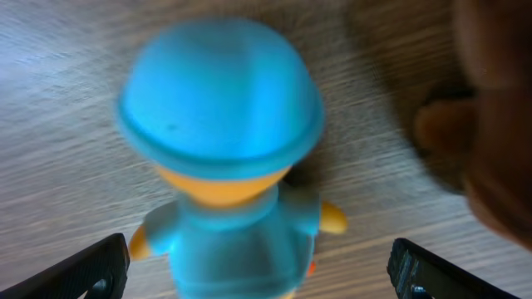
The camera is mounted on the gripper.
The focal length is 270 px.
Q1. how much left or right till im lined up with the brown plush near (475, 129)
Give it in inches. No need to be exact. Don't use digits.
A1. Right three inches.

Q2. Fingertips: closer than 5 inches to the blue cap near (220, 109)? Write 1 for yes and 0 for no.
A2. 1

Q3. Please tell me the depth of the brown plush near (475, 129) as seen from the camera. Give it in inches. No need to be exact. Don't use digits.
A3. Four inches.

